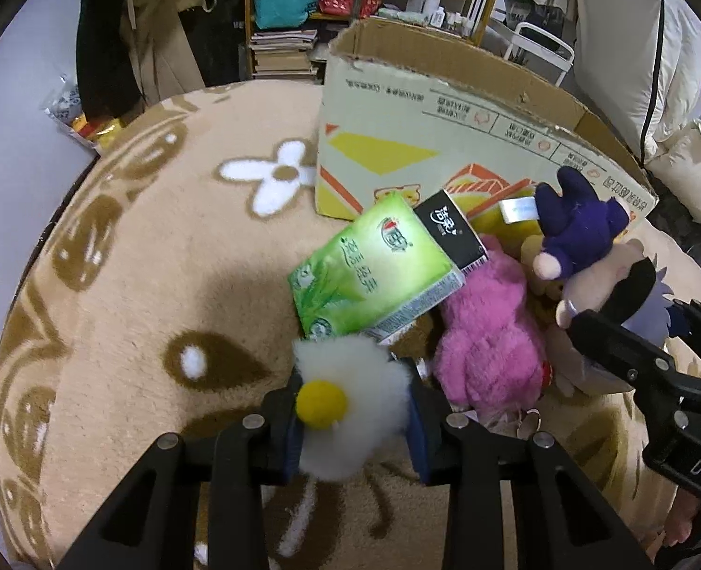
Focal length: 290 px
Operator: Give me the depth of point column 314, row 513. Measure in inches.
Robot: That's 4.7 in.
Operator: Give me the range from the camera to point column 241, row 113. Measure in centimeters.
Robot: I'd say 25.9 cm.
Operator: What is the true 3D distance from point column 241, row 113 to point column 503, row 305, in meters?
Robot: About 0.303 m.
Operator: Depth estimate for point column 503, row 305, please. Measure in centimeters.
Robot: Roughly 14.0 cm.
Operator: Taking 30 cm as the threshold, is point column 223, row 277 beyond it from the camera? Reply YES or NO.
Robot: NO.
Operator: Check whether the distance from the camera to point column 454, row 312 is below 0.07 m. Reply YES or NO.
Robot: NO.
